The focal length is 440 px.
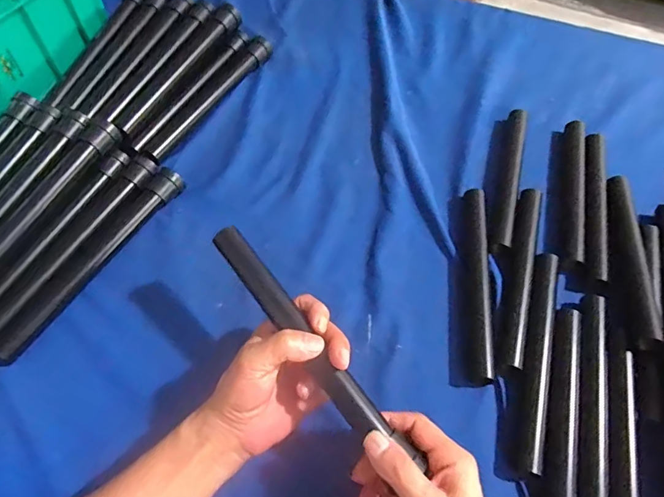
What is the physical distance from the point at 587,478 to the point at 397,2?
0.694 m

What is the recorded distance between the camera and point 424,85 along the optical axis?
2.020ft

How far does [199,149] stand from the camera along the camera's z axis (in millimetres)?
547

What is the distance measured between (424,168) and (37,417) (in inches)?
18.88

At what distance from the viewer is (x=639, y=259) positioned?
464 millimetres

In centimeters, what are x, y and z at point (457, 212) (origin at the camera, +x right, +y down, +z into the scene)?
(14.5, -4.2, 51.2)

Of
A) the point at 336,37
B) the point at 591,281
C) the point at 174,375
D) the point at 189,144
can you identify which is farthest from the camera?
the point at 336,37

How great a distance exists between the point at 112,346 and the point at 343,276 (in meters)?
0.241

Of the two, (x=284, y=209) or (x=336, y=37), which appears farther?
(x=336, y=37)

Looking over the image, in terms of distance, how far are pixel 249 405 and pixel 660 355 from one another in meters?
0.371

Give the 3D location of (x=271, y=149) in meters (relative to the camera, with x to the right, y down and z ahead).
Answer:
(-0.077, -0.128, 0.562)

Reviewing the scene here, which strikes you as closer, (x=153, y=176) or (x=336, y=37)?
(x=153, y=176)

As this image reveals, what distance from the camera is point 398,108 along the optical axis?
58.2cm

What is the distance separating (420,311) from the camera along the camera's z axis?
0.459 meters

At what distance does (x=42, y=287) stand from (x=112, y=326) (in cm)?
8.1

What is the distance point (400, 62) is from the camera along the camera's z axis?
63.8cm

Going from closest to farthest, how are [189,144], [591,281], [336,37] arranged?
1. [591,281]
2. [189,144]
3. [336,37]

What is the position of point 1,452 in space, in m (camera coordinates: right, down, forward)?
(-0.288, 0.178, 0.379)

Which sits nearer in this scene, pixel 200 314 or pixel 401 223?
pixel 200 314

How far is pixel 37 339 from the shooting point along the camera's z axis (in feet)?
1.382

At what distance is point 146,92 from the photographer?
546 mm

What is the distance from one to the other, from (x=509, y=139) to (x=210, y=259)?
40.3cm

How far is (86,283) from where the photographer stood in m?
0.447
